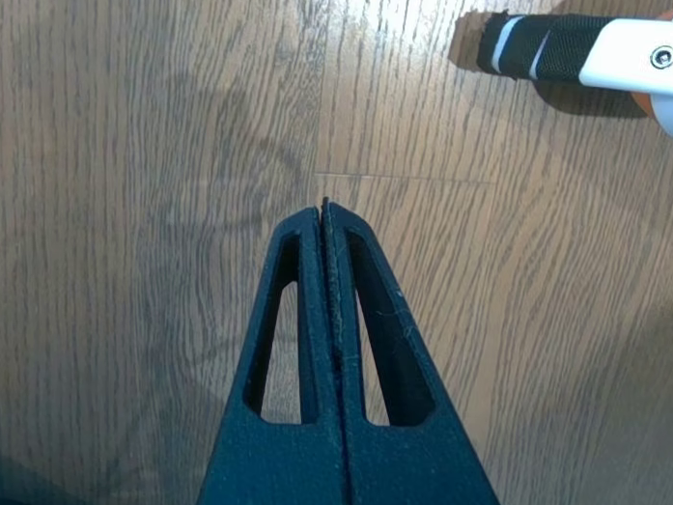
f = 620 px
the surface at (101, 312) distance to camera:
0.45 m
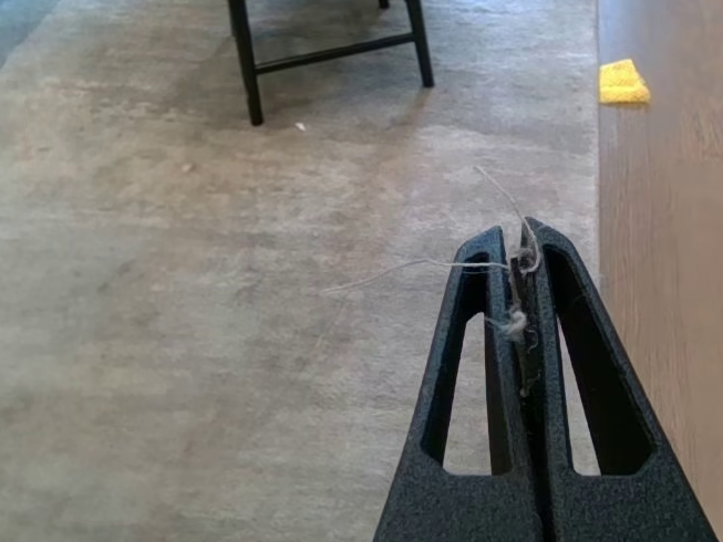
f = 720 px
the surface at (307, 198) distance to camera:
1.47 m
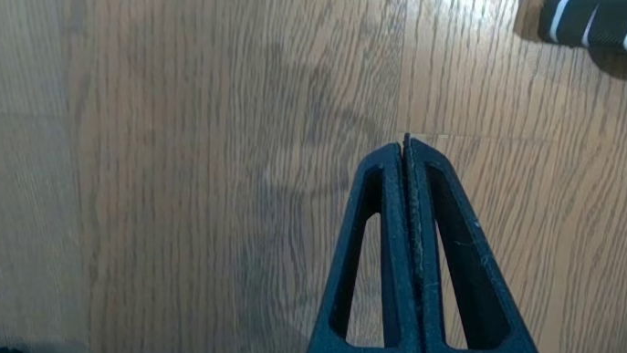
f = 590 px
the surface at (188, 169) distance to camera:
0.47 m
